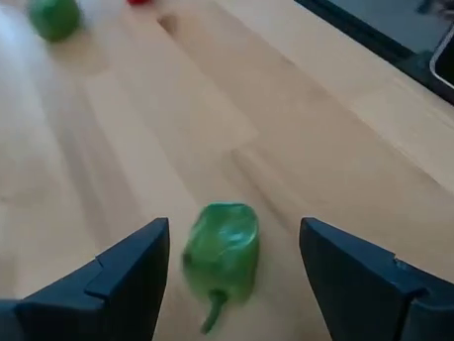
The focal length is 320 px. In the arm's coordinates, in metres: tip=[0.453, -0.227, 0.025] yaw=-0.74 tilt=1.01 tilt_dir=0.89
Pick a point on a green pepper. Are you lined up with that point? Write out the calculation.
Green pepper: at (220, 258)
Going straight down, the gripper lands at: (237, 238)
Error right in the picture ≈ -0.007 m
Error up in the picture ≈ -0.007 m
Picture right, in the arm's axes = (cos(yaw), sin(yaw)) = (cos(-0.74), sin(-0.74)) = (0.738, -0.674)
Picture up, in the arm's axes = (-sin(yaw), cos(yaw)) = (0.674, 0.738)
Move = error right * picture right + error up * picture up = -0.007 * (0.738, -0.674) + (-0.007) * (0.674, 0.738) = (-0.010, 0.000) m
New position = tip + move = (0.453, -0.227) + (-0.010, 0.000) = (0.443, -0.227) m
Distance to move = sqrt((-0.010)^2 + 0.000^2) = 0.010 m
Lined up (within 0.02 m)? 0.010 < 0.02, so yes
